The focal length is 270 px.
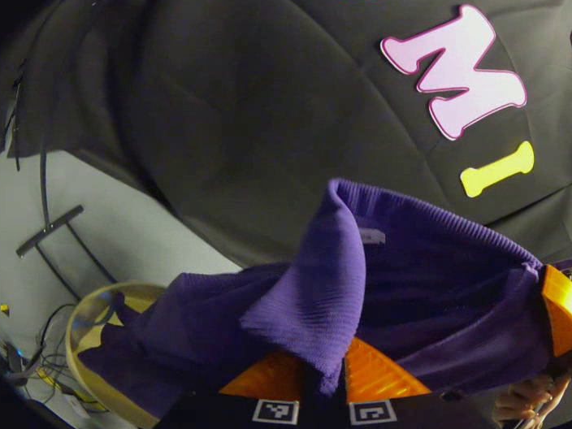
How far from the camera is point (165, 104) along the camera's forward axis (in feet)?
1.81

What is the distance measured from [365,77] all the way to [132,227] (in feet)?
2.99

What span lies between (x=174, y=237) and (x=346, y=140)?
75.2 cm

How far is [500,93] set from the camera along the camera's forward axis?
1.369 ft

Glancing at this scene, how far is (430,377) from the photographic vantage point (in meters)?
0.13

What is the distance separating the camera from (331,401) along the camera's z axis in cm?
8.4

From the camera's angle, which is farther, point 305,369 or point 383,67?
point 383,67

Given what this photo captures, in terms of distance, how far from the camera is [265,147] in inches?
25.56

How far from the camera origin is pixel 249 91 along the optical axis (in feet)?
1.73

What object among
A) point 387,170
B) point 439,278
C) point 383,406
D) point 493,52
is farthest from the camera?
point 387,170

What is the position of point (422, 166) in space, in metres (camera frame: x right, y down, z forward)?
(0.377, -0.153, 0.641)

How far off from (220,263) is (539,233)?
1376mm

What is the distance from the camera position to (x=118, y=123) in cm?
60.1

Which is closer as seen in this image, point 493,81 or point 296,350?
point 296,350

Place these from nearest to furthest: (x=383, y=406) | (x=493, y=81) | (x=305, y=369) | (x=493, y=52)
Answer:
(x=383, y=406) → (x=305, y=369) → (x=493, y=52) → (x=493, y=81)

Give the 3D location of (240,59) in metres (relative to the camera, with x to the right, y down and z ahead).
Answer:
(-0.113, -0.375, 0.465)

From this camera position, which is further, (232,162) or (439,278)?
(232,162)

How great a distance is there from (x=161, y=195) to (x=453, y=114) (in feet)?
3.23

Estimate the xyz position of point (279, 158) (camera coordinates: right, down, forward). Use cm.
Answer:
(-1.9, -16.9, 67.3)

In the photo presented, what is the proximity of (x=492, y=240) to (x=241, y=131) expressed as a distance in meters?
0.60

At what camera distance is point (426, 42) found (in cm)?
37.8

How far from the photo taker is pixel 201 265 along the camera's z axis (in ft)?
3.30

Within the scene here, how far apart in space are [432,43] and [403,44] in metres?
0.07
